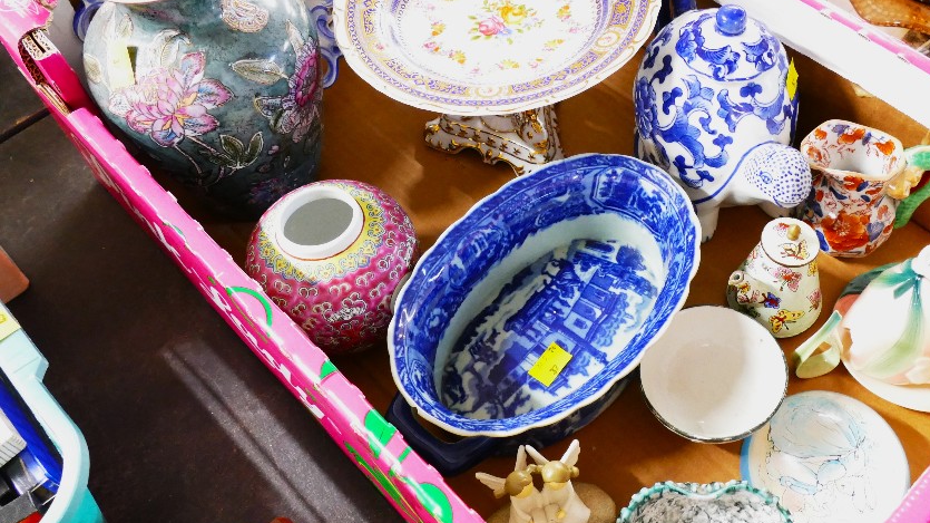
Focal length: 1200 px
How far into the scene is the large floral vase, counting from the camera?
72.7 centimeters
distance the pink famille rose jar seen at (334, 260) and the decorated tazza cake stand seen at (496, 18)
21.2 centimeters
The point at (105, 303) closer than the pink famille rose jar seen at (334, 260)? Return a boolean.
False
